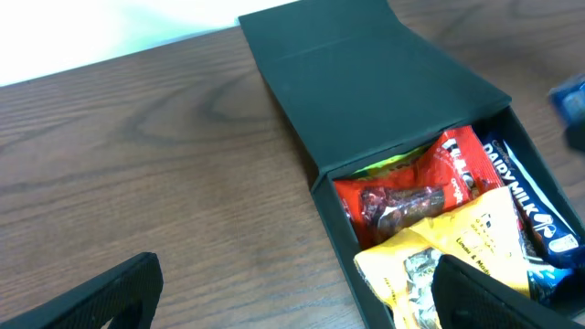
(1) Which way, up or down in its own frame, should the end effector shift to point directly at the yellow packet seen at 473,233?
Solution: down
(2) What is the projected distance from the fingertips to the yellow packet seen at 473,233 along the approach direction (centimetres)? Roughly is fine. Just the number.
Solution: 13
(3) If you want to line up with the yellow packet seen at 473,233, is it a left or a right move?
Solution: right
